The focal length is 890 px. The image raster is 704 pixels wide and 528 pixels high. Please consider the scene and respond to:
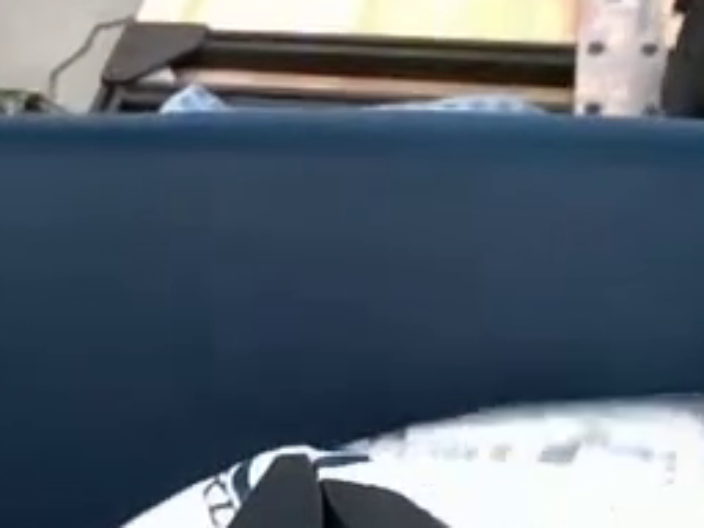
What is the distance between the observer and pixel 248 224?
0.199m

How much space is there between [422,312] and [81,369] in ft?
0.322

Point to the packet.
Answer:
(573, 515)

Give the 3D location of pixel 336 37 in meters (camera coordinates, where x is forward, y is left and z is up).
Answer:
(0.586, 0.012, 0.144)

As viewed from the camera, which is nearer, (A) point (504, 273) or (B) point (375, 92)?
(A) point (504, 273)

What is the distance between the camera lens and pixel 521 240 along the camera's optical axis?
0.197 meters

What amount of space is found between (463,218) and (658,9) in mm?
429

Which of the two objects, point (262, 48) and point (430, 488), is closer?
point (430, 488)

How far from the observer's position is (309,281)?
210 mm

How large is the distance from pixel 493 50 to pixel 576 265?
39.5 cm

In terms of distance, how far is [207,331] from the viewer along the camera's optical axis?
22.6 centimetres

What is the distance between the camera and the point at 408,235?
19.8 cm

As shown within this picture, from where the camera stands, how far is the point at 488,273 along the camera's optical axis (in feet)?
0.672

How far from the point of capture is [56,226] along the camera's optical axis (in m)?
0.203

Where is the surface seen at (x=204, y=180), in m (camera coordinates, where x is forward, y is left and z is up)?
(0.191, 0.032, 0.018)

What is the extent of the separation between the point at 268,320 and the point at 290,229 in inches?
1.23

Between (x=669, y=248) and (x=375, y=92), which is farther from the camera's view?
(x=375, y=92)

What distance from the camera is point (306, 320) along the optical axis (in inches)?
8.64
